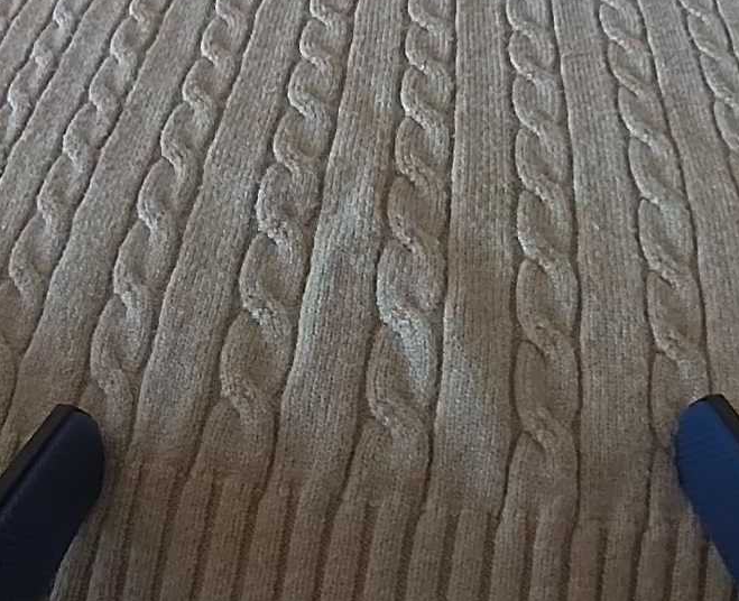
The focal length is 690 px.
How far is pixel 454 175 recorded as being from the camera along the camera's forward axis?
0.144 metres

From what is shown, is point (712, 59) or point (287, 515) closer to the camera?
point (287, 515)

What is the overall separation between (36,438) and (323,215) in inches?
2.81

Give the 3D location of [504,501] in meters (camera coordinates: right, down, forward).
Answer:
(0.022, 0.033, 0.109)

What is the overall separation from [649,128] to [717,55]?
1.65 inches

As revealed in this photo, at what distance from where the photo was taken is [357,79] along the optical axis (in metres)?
0.161

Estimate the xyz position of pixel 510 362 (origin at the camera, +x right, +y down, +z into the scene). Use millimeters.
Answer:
(25, 11, 121)

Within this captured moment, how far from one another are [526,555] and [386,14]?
0.139 metres

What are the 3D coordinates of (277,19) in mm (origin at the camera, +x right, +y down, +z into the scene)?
(-25, -76, 175)

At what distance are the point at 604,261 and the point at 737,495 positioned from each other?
0.057m

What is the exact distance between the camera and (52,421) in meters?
0.104

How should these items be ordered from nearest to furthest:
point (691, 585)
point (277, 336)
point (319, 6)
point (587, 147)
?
point (691, 585) → point (277, 336) → point (587, 147) → point (319, 6)

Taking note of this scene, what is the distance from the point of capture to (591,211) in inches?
5.41

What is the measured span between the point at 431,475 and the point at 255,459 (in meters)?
0.029

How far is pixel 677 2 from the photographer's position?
176 mm

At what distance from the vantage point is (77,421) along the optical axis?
0.347 feet

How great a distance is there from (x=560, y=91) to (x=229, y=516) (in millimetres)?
120

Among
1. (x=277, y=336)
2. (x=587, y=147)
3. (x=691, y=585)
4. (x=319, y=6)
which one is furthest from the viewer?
(x=319, y=6)

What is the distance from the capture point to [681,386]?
0.117 metres

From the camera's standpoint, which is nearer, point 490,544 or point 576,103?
point 490,544

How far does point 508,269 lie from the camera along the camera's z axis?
13.1 centimetres

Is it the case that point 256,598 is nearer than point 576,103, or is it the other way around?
point 256,598

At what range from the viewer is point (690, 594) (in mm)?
97
